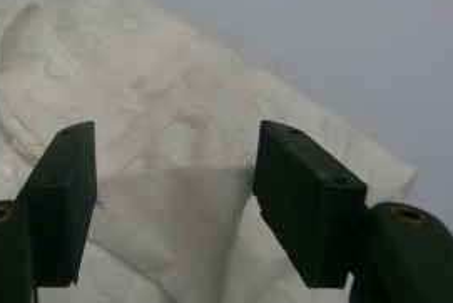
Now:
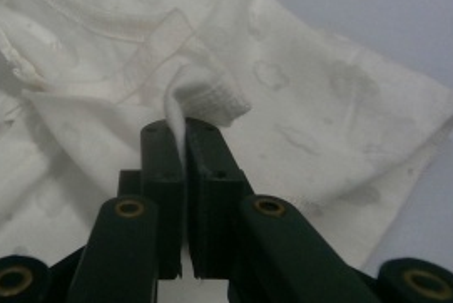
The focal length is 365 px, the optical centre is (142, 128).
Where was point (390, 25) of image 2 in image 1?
[324, 101]
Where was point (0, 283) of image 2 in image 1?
on the gripper
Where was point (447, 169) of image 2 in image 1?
hidden
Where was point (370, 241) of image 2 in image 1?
out of view
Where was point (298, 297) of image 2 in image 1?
on the gripper
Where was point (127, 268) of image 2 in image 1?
on the gripper
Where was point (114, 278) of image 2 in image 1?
on the gripper
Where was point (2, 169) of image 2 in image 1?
out of view
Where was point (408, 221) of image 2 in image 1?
out of view
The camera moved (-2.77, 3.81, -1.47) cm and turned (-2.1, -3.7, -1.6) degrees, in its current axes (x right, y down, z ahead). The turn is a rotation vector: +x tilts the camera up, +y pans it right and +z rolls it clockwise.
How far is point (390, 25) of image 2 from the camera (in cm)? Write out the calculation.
Match in image 1: (324, 101)
Lens distortion: small
Corrected for the turn = (324, 101) rotated by (2.1, 3.7, 1.6) degrees = (356, 92)
Disparity in y = 92 - 25 = 67 px
Pixels from centre = 92 - 128 = -36 px
Depth = (focal length * move down - pixels from centre * move ahead) / disparity = (365 * 3.81 - (-36) * (-1.47)) / 67 = (1390.65 - 52.92) / 67 = 1337.73 / 67 = 20.0 cm
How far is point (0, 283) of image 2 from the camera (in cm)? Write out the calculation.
Match in image 1: it moves with the camera, so can't triangulate
Depth ≈ 5.6 cm
